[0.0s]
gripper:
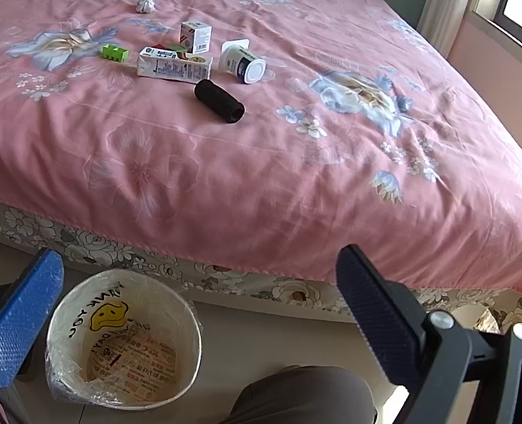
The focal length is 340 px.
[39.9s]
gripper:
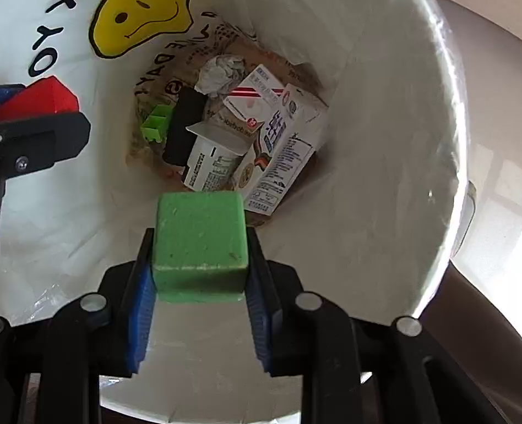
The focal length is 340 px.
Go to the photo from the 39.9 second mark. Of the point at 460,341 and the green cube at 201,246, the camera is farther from the point at 460,341.
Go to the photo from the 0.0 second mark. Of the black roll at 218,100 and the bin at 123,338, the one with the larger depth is the bin.
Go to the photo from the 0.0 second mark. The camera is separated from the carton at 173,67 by 49 centimeters.
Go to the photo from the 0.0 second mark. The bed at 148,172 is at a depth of 41 centimeters.
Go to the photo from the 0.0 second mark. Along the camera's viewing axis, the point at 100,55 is 51 centimeters out.
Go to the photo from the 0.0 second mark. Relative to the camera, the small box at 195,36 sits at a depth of 56 centimeters.
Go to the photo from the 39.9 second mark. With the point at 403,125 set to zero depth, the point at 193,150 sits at 22 centimeters.
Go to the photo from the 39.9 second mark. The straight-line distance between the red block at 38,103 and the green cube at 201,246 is 8 centimeters.
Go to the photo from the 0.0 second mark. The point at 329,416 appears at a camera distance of 30 centimeters.
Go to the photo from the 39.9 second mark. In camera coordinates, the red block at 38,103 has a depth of 10 centimeters.
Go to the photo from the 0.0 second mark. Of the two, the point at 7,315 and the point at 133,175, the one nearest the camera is the point at 7,315.
